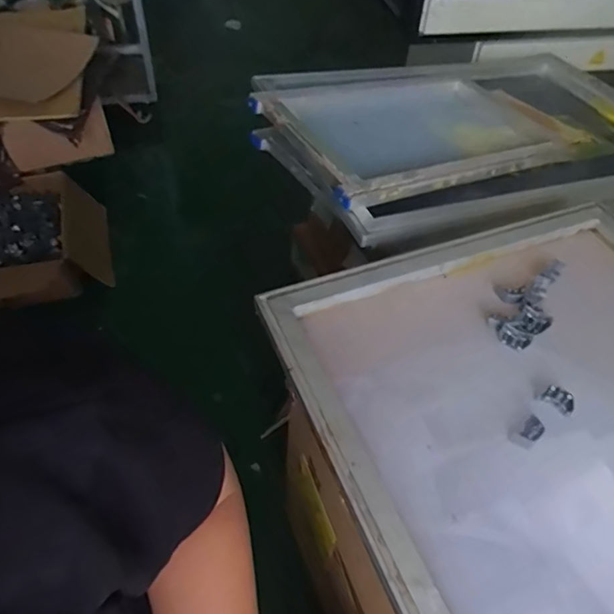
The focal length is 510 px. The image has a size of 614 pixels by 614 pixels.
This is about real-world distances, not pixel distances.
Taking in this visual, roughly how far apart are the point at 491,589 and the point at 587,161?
0.894m

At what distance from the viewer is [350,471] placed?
20.67 inches

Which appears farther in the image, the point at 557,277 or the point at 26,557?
the point at 557,277

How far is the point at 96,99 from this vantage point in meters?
1.731

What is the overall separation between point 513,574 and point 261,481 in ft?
2.495

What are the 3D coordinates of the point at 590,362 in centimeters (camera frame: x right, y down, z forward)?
(39.7, 7.8, 72.3)

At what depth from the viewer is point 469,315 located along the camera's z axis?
0.756 m

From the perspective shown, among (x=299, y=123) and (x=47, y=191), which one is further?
(x=47, y=191)

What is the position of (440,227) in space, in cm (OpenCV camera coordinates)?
(22.4, -13.5, 85.7)

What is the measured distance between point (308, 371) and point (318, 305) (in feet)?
0.394

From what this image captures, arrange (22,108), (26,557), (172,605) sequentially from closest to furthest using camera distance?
(26,557) → (172,605) → (22,108)

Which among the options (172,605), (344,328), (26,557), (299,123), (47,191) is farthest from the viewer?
(47,191)

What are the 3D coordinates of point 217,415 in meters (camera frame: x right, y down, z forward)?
(-0.232, 0.279, 1.344)

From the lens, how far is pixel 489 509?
0.622 metres

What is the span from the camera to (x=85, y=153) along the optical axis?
1.649 m

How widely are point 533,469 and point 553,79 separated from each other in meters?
1.191

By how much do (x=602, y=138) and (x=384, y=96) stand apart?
0.521 meters

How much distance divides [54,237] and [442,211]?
4.060 feet

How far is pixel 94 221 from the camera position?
5.319 ft

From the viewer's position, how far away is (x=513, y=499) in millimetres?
620

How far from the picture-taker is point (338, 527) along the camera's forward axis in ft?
2.367

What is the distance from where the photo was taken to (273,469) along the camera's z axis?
1.252 metres

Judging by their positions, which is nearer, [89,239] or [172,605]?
[172,605]
